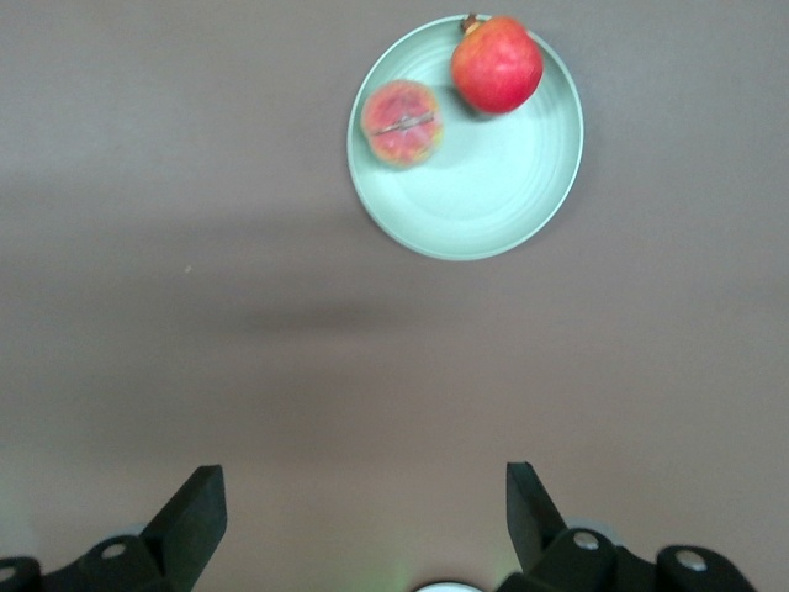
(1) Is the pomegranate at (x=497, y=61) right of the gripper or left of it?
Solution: Right
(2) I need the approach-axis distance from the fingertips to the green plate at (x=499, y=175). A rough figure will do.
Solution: Approx. 34 cm
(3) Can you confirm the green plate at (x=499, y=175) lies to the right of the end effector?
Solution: Yes
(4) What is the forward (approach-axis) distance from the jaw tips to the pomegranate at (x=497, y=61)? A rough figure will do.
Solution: Approx. 26 cm
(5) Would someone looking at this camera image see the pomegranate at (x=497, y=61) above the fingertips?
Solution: Yes
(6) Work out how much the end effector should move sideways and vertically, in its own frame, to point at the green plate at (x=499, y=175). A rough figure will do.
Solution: Right 12 cm, then up 15 cm
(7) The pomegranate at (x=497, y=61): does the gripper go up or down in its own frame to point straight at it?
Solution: Up
